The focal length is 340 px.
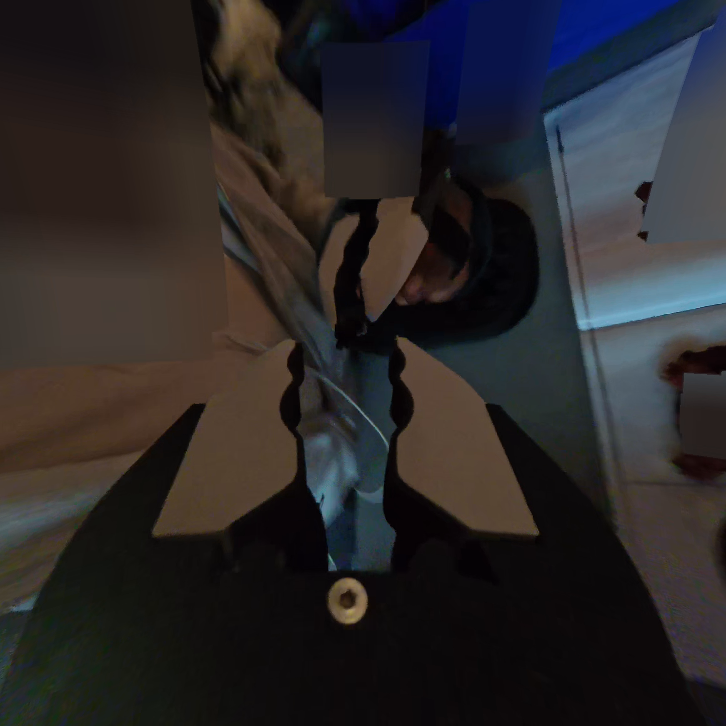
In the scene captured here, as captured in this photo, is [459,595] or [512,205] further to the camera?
[512,205]

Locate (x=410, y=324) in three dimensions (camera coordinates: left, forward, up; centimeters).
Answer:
(-4.5, 32.0, 3.5)

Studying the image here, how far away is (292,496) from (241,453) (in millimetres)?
17

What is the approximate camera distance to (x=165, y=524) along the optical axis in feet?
0.20

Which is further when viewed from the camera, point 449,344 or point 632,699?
point 449,344

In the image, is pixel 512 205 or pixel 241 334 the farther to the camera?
pixel 512 205

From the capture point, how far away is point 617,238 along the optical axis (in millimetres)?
243

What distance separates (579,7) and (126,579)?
1.302ft

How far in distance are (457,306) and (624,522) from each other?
0.19 meters

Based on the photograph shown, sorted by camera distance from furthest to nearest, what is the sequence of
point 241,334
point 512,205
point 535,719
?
point 512,205, point 241,334, point 535,719

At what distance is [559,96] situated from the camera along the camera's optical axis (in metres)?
0.29

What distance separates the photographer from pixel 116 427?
0.590ft

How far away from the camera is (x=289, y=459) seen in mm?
75

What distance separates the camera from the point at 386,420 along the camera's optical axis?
0.33 m

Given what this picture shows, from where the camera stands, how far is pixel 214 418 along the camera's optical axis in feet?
0.28

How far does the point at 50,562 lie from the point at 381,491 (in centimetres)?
23.4

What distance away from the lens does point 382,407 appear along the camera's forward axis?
0.34 metres

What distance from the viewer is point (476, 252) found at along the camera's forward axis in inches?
9.56

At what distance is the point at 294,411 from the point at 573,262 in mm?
248

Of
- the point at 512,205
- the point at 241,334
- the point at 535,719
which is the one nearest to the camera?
the point at 535,719

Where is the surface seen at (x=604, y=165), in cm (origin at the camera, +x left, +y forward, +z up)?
(-18.0, 26.0, 14.7)

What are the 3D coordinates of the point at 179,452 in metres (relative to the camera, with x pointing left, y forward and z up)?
(0.042, 0.076, -0.021)

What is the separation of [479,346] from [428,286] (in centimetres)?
11.3
